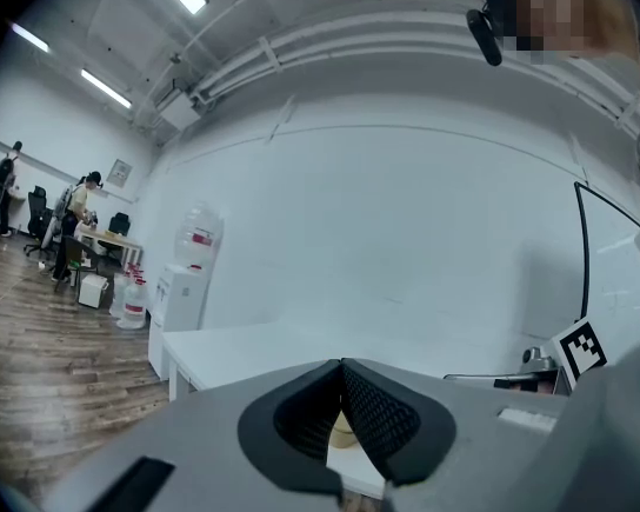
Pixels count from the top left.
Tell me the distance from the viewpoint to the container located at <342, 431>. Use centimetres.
roughly 23.9 centimeters
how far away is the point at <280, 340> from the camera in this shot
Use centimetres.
roughly 72.9 centimeters
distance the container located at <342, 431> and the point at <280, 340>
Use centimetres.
roughly 53.7 centimeters
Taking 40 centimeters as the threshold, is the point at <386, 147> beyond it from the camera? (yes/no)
yes
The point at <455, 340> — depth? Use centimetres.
roughly 60.9 centimeters
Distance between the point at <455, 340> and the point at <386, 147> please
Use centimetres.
roughly 114.4 centimeters
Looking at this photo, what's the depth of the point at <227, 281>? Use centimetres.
roughly 123.0 centimeters
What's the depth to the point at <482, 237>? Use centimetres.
roughly 66.3 centimeters
